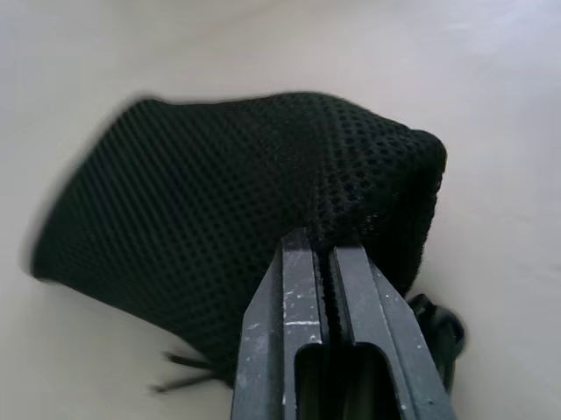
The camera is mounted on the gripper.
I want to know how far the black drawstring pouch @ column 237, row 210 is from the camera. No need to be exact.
about 12 cm
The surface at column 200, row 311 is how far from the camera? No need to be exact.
about 11 cm
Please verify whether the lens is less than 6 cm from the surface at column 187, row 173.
no
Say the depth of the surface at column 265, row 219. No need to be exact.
about 11 cm
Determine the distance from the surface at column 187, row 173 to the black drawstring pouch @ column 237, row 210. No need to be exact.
about 3 cm
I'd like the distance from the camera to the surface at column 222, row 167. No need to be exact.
about 13 cm
